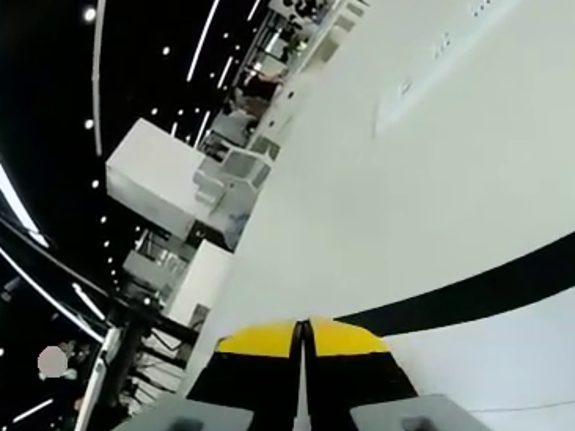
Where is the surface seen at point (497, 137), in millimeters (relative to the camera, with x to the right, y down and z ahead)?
(71, -24, 94)

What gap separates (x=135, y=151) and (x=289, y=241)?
4.70m

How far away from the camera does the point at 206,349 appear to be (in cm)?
37.0

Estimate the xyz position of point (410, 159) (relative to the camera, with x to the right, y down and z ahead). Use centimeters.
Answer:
(5.8, -2.5, 14.7)

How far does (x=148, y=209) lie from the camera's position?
4422 mm

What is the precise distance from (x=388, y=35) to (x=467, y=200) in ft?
0.93

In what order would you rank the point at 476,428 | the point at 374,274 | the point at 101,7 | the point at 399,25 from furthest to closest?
the point at 101,7
the point at 399,25
the point at 374,274
the point at 476,428

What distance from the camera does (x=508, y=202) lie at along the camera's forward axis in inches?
3.09

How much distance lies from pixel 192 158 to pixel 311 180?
450.6cm

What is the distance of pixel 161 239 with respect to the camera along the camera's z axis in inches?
186.86

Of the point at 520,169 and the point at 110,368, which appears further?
the point at 110,368

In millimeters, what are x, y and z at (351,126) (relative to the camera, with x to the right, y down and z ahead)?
(54, -75, 271)

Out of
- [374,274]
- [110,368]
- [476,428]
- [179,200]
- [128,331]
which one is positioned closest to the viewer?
[476,428]

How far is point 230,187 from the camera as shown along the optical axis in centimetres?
369.0

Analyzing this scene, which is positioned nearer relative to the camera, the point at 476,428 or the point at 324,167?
the point at 476,428

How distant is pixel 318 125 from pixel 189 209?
13.051 feet

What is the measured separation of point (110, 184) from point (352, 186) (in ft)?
16.20

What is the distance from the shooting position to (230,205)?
3.96m

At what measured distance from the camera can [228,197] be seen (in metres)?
3.83

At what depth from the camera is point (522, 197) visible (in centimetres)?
7.4

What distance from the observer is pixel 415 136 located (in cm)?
15.3

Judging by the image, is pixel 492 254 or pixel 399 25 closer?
pixel 492 254

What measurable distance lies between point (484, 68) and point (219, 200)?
3988mm
